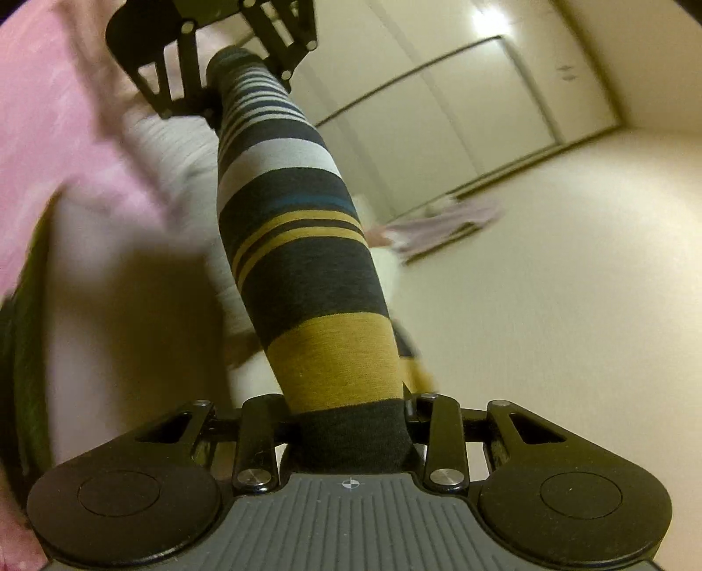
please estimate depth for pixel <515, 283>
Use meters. Around 0.789 m.
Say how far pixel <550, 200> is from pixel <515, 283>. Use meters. Best guess: 0.564 m.
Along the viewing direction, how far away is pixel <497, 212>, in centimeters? Its depth is about 121.1 cm.
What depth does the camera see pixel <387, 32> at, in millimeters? Approximately 1324 mm.
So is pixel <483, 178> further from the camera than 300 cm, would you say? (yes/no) No
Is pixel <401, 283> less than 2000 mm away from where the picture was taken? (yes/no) Yes
